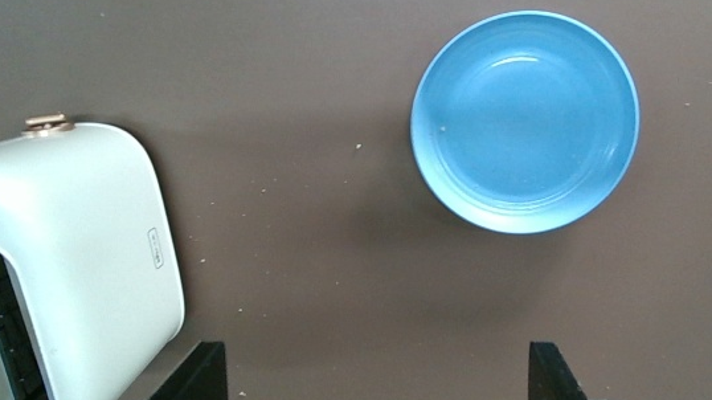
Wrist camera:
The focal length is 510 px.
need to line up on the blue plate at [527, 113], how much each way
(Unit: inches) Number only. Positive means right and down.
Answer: (+4.5, -3.0)
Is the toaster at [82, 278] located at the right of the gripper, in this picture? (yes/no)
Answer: No.
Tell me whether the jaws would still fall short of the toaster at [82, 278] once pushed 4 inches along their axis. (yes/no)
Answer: Yes.
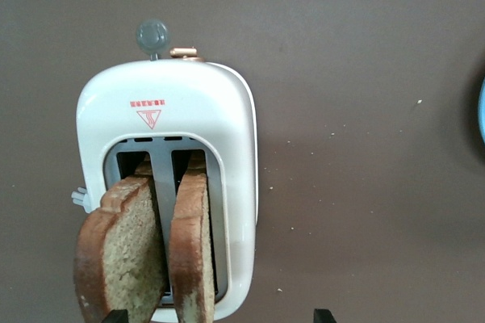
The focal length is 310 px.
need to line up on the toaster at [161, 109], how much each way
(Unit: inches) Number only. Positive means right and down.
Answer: (-1.8, -4.6)
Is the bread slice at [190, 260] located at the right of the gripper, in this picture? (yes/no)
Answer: No.
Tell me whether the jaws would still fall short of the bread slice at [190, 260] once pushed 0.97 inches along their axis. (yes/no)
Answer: No.
